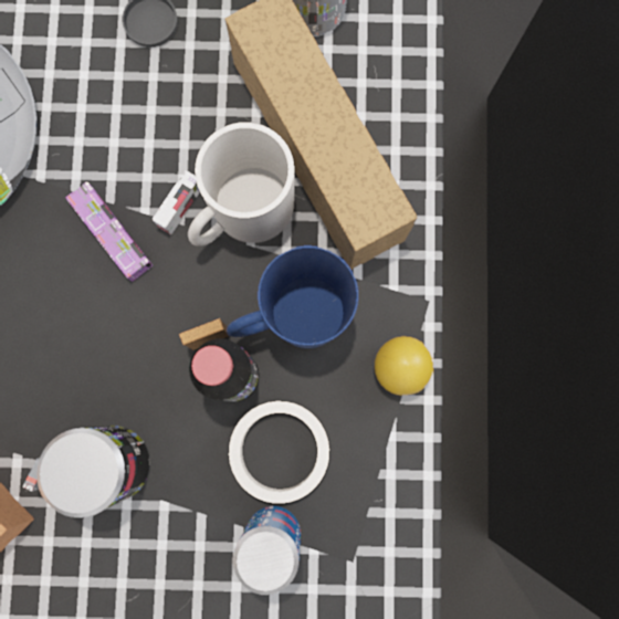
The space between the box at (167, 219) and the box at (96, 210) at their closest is 2.9 cm.
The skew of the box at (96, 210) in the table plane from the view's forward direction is 39 degrees.
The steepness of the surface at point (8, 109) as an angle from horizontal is 1 degree.
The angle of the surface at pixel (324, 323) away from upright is 90 degrees.
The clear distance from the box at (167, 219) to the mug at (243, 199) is 1.3 cm.
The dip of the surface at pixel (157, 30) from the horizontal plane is 0 degrees.
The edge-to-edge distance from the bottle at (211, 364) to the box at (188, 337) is 1.3 cm.
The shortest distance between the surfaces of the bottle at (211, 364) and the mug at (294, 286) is 0.7 cm.
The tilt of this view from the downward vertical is 8 degrees.
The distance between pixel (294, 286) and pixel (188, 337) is 12.8 cm.
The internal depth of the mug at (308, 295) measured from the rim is 11.3 cm.
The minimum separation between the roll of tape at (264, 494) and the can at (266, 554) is 0.6 cm.
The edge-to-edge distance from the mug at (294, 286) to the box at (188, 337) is 0.4 cm.
